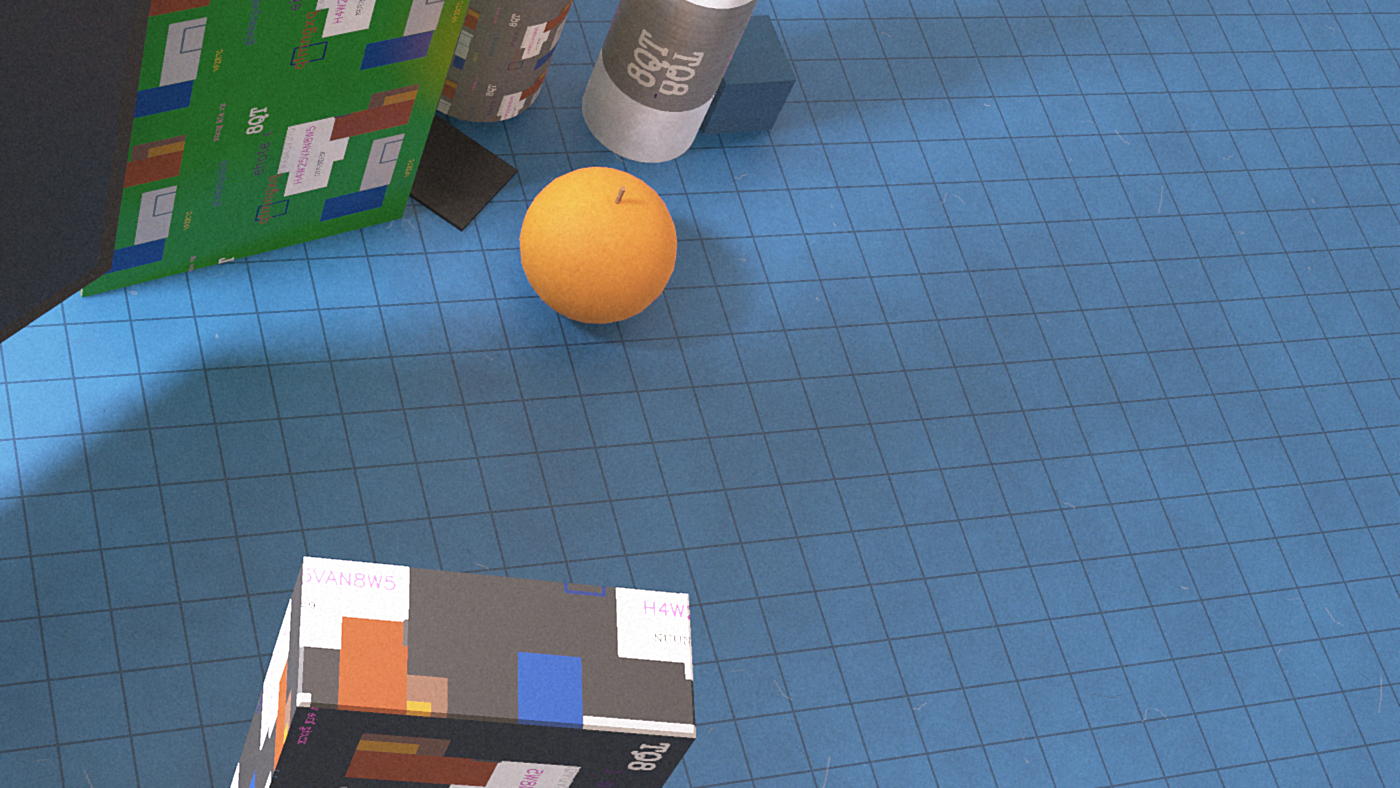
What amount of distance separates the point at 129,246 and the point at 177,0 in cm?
15.7

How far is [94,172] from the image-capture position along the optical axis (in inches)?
33.72

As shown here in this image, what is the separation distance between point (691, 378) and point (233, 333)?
0.212 metres

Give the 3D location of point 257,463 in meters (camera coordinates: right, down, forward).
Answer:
(-0.190, 0.030, 0.990)

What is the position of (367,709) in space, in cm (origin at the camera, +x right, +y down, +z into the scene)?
(-7.2, 6.8, 49.7)

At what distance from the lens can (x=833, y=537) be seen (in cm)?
105.7

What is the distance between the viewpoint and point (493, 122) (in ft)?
3.713

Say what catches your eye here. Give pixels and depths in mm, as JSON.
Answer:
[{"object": "tile", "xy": [457, 175], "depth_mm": 1104}]

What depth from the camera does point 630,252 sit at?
103.4cm

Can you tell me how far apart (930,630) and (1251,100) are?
43.0 centimetres

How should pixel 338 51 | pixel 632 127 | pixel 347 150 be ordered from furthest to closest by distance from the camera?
pixel 632 127, pixel 347 150, pixel 338 51

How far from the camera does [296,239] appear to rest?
1.053 metres

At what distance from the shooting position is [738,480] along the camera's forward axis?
1058 millimetres

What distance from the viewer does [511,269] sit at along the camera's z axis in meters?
1.086

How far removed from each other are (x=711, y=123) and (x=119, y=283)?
1.026 ft

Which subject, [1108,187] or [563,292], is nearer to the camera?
[563,292]

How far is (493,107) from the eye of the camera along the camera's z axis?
1.114 m

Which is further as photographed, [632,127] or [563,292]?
[632,127]
